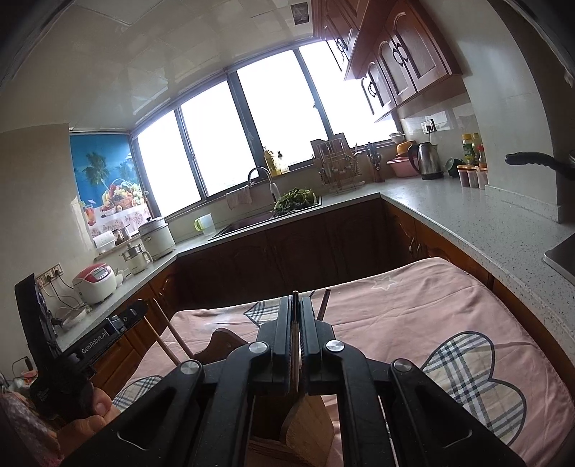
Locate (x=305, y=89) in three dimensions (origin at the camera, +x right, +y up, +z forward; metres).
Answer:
(0.122, 1.420, 1.642)

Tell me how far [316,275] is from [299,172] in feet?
2.763

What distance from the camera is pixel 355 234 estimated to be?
1.255 meters

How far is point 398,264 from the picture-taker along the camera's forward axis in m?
1.098

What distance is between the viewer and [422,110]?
1146 mm

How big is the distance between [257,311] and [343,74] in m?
1.801

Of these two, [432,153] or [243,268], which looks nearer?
[432,153]

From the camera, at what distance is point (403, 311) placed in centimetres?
36.5

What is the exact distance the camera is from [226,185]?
6.688 ft

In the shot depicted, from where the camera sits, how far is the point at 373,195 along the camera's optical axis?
3.803 feet

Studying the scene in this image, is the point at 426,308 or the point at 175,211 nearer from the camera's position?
the point at 426,308

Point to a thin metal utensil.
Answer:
(295, 355)

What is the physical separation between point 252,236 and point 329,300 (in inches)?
36.83

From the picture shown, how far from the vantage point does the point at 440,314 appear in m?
0.309

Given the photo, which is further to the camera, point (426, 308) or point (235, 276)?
point (235, 276)

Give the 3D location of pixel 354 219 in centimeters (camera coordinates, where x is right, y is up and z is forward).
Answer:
(35.4, 15.3, 122.5)

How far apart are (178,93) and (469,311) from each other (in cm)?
263.4

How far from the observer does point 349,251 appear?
4.275 feet
